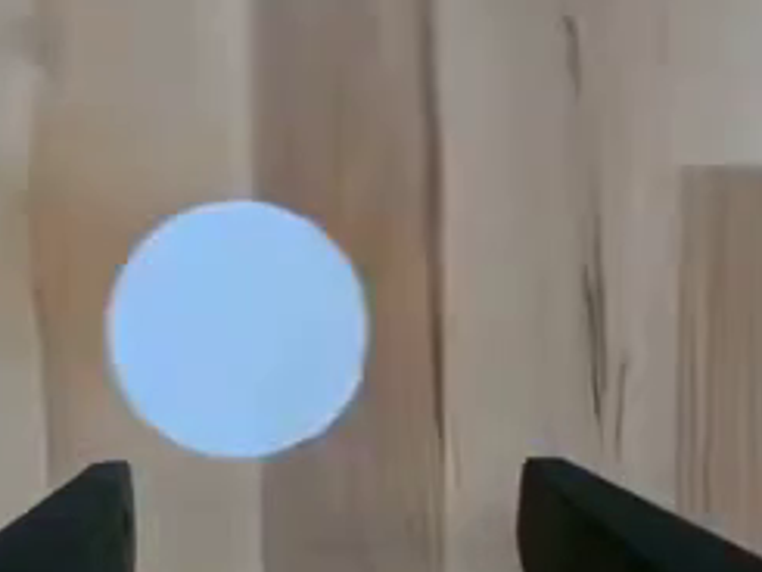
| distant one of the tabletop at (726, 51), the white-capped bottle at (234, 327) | the tabletop |
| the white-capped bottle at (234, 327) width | 4 centimeters |
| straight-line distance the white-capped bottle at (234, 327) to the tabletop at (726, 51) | 14 centimeters |
